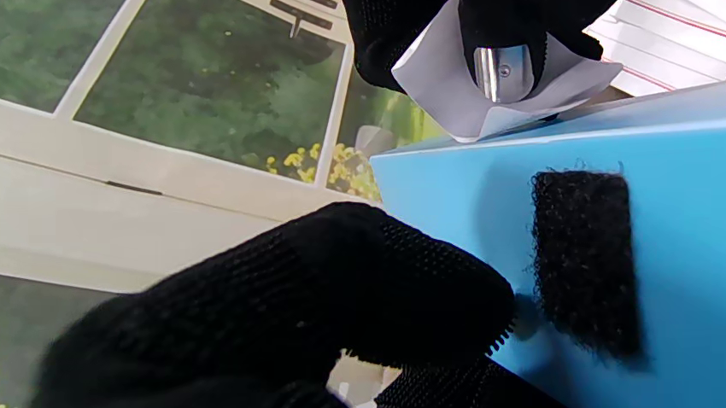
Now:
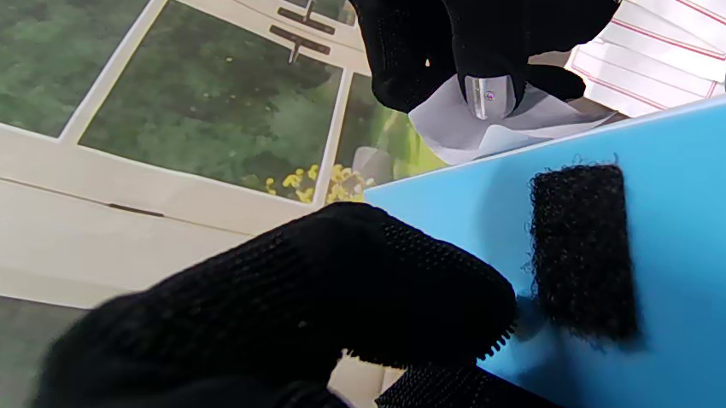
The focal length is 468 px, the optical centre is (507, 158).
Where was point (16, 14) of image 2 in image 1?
out of view
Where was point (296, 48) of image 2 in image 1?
[297, 22]
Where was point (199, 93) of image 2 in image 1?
[197, 68]
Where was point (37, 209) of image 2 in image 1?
[32, 186]
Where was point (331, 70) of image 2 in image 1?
[334, 46]
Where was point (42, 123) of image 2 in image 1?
[36, 97]
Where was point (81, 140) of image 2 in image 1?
[76, 115]
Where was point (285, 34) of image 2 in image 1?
[286, 8]
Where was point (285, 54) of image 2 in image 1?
[286, 28]
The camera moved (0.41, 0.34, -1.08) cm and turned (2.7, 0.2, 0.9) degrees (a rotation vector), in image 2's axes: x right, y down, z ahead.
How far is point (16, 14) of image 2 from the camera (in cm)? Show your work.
Match in image 1: out of view, so can't triangulate
Estimated depth ≈ 43.2 cm
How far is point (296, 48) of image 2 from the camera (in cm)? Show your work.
Match in image 1: (297, 22)
Lens distortion: small
Corrected for the turn = (297, 22) rotated by (-2.7, -0.2, -0.9) degrees = (296, 49)
Shift in y = 49 − 48 = 1 px, too small to triangulate
Estimated depth ≈ 56.6 cm
